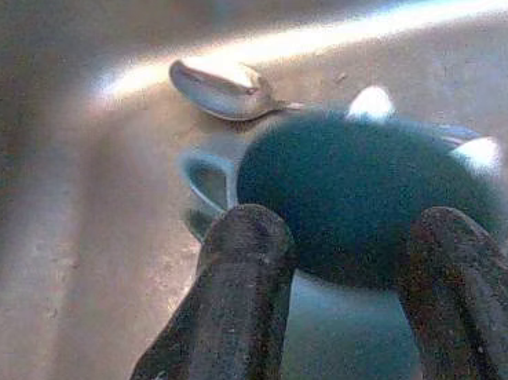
<question>The spoon @ 231,91 — how wide is it in reality? (in inches)</question>
<answer>1.3</answer>
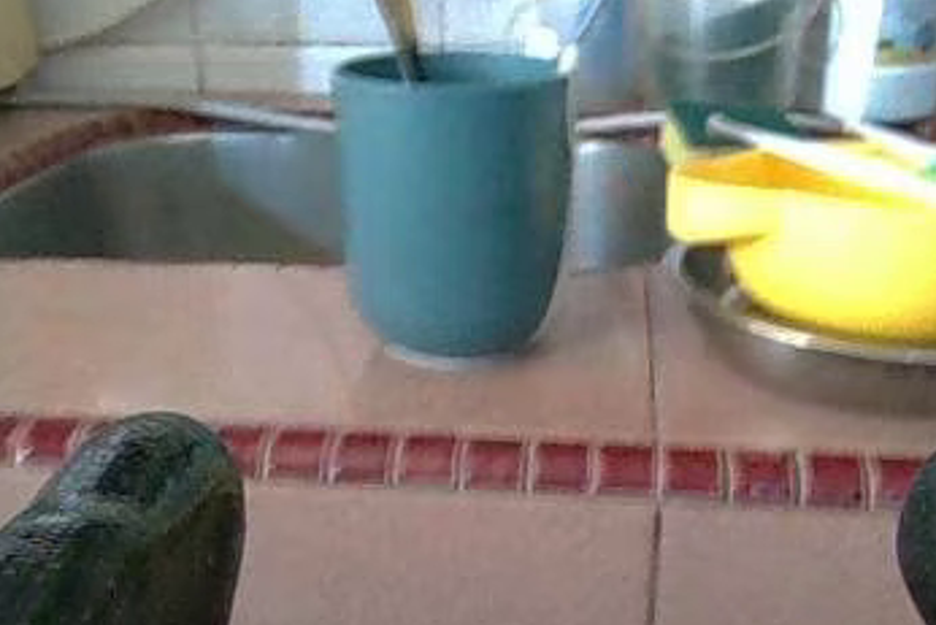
<question>The cup @ 453,160 — how wide is it in reality? (in inches)</question>
<answer>2.8</answer>
